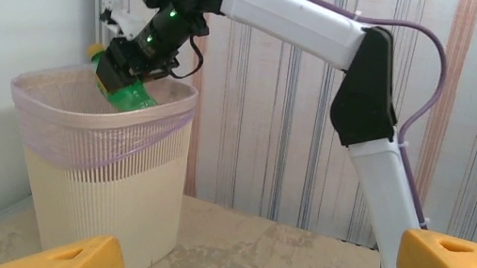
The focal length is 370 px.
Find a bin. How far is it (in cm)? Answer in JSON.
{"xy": [105, 168], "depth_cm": 49.3}
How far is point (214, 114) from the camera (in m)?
0.874
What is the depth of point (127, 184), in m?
0.523
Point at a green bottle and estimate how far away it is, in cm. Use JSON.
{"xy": [133, 97], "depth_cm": 55.0}
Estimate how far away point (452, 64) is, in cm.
67.7
